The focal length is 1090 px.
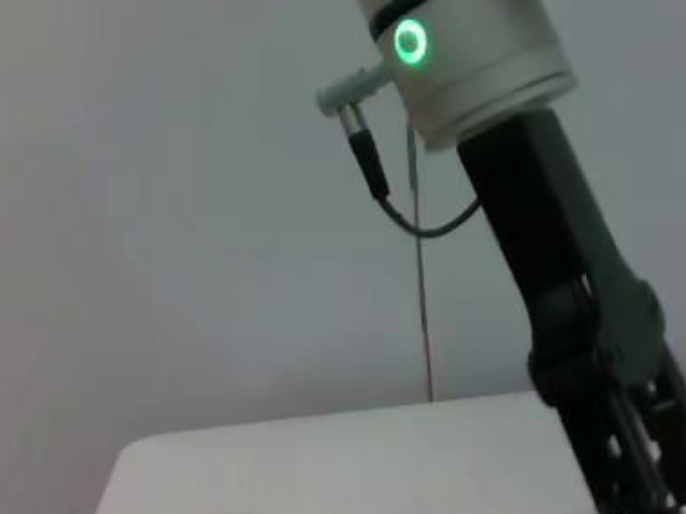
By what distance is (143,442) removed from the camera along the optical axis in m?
0.810

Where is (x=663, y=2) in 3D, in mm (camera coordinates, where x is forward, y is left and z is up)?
(794, -237, 189)

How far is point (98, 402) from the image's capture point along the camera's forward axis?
0.861 meters

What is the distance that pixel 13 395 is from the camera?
0.860 m

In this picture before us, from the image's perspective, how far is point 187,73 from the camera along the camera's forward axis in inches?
31.53

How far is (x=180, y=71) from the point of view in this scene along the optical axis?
800 millimetres

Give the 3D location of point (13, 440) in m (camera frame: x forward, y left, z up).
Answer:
(0.869, 0.250, -0.139)

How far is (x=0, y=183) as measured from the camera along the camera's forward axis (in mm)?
821

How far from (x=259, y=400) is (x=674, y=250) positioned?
0.342 metres

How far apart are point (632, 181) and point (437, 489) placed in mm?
294

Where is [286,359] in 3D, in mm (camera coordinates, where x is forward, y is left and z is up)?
(854, 43, -79)

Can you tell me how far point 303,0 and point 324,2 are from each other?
0.62 inches

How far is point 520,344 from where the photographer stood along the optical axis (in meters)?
0.854

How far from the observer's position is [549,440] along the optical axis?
74.7 cm

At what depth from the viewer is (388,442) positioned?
2.526ft

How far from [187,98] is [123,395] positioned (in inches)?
9.20

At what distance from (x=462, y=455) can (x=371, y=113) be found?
25.7cm

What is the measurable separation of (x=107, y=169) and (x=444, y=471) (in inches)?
13.00
